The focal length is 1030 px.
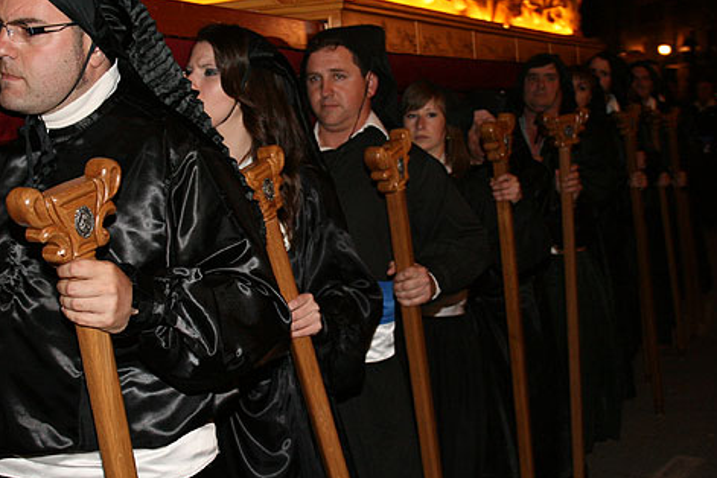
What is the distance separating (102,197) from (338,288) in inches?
56.5

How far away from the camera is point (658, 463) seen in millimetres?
5481

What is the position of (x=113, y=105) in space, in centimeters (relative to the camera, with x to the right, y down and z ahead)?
(-52, -28, 218)

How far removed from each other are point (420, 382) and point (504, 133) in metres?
1.21

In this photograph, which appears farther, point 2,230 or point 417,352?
point 417,352

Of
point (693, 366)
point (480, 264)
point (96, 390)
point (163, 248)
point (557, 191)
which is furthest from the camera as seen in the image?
point (693, 366)

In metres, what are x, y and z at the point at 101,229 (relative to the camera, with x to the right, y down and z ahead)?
(-0.43, -0.02, 1.73)

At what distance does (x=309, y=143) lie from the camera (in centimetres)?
317

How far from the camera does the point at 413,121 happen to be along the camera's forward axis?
4.72m

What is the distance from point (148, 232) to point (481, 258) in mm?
2066

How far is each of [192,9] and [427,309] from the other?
4.98 ft

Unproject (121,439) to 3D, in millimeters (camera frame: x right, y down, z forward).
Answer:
(-423, 357, 1839)

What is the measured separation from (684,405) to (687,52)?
26057 millimetres

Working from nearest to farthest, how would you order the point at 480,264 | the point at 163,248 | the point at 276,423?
the point at 163,248
the point at 276,423
the point at 480,264

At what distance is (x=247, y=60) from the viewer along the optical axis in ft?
9.94

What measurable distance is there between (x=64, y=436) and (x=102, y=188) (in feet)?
2.11

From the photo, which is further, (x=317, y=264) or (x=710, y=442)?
(x=710, y=442)

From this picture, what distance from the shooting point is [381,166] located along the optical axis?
3.15 metres

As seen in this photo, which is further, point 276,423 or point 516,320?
point 516,320

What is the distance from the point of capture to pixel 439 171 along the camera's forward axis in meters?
3.99

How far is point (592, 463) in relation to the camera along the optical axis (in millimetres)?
5603

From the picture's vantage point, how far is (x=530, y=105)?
18.4ft

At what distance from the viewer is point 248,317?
2.11 metres
